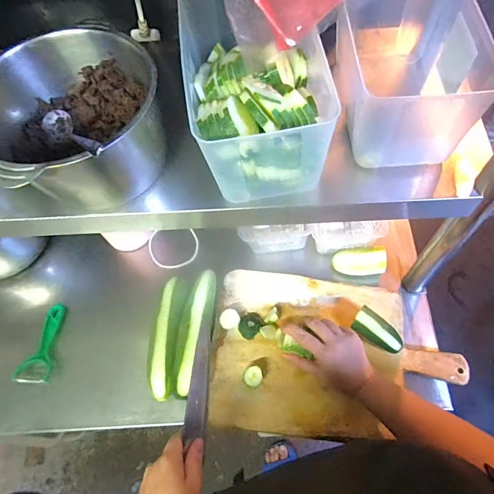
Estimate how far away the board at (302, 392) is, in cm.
60.1
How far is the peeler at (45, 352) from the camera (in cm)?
63.2
